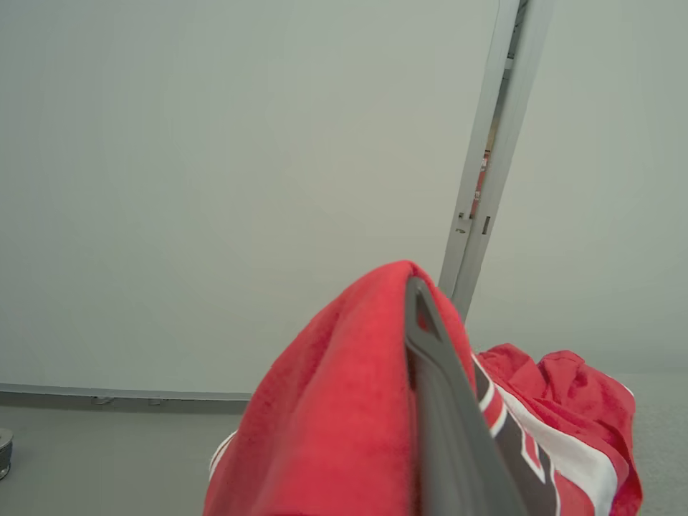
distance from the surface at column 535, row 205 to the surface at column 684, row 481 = 47.0 cm.
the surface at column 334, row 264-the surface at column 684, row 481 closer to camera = The surface at column 684, row 481.
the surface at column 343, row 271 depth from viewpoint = 65.6 cm.
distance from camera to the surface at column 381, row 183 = 60.5 cm.
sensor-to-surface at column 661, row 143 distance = 57.3 cm.
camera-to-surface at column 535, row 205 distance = 61.6 cm.
